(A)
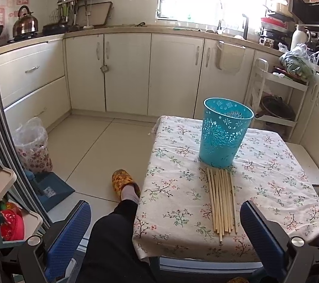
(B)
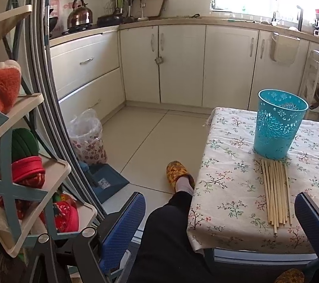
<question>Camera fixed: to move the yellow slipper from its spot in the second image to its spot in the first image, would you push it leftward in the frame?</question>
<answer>yes</answer>
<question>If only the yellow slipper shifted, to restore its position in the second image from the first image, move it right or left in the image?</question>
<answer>right</answer>
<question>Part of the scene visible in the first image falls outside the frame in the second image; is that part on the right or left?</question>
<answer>right</answer>
